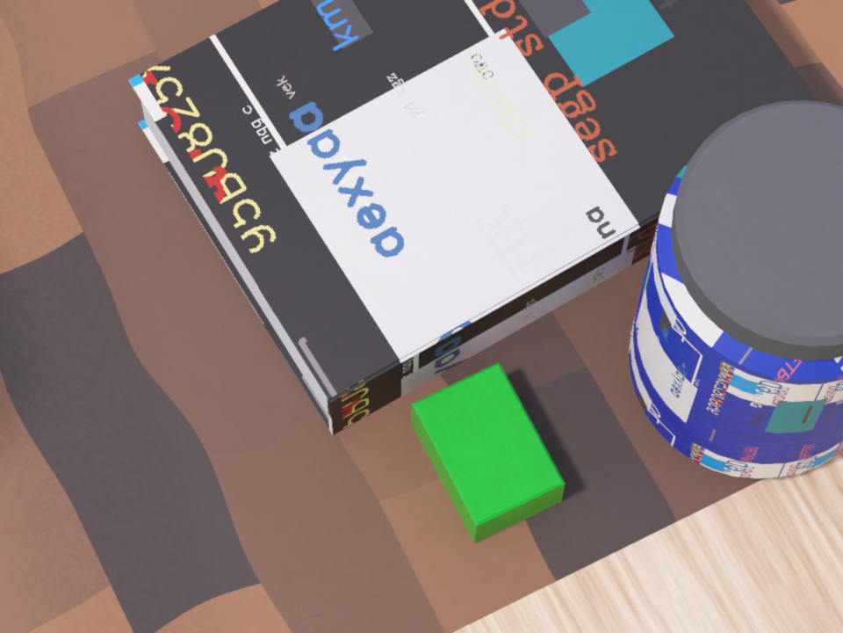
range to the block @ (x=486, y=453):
0.754 metres
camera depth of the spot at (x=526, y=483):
0.750 metres
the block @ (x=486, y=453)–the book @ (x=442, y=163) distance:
0.092 metres
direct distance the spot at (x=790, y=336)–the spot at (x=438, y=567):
0.152 metres
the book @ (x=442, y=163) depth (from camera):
0.775 metres
